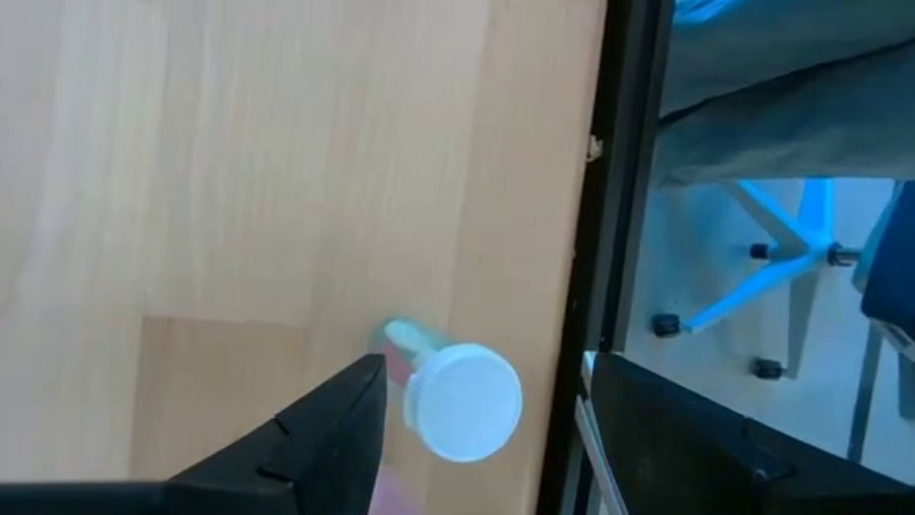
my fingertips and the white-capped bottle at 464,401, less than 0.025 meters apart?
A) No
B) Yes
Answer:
B
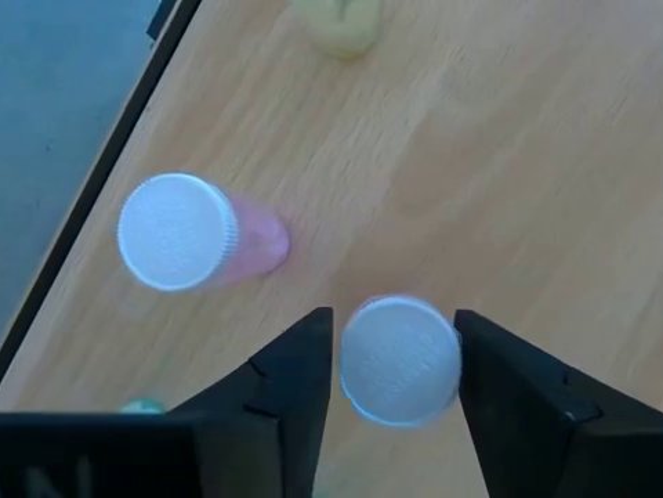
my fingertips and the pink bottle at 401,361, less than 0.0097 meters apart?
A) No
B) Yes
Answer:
A
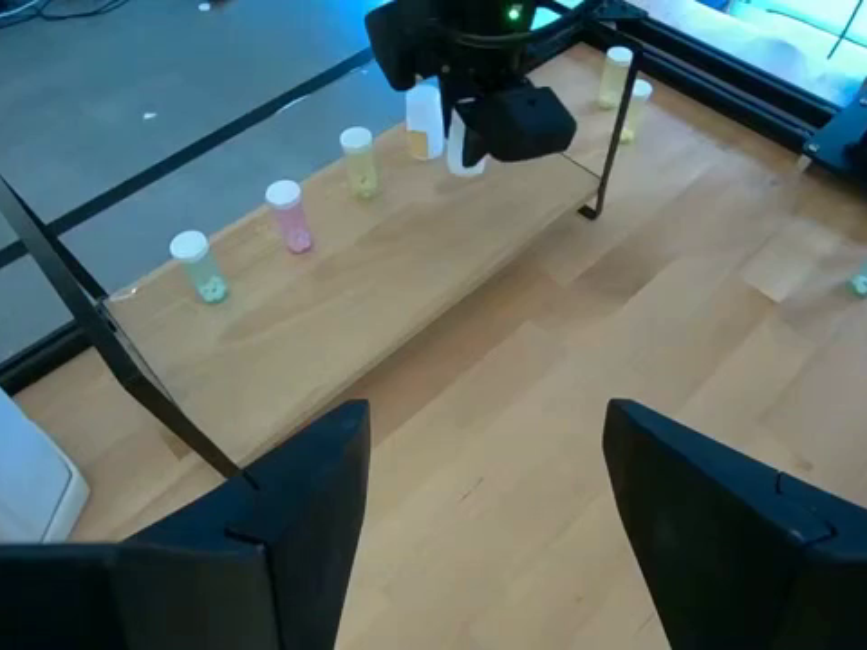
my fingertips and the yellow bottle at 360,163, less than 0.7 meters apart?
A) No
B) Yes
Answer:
B
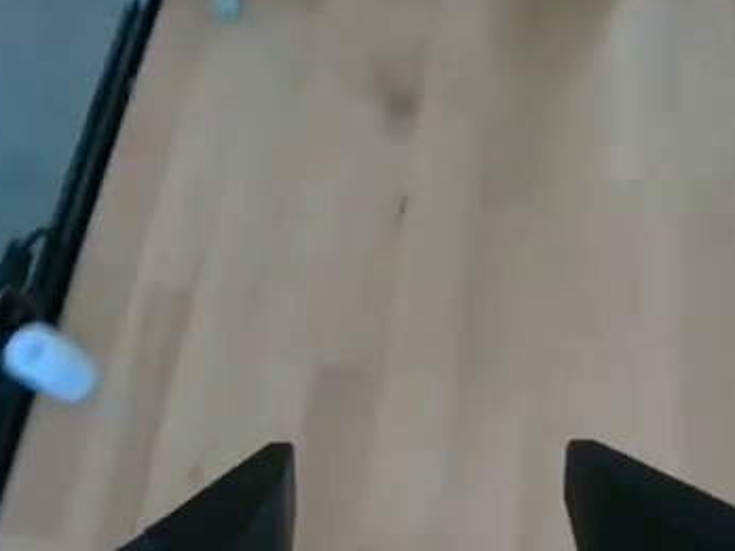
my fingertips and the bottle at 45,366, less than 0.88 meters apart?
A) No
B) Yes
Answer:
B
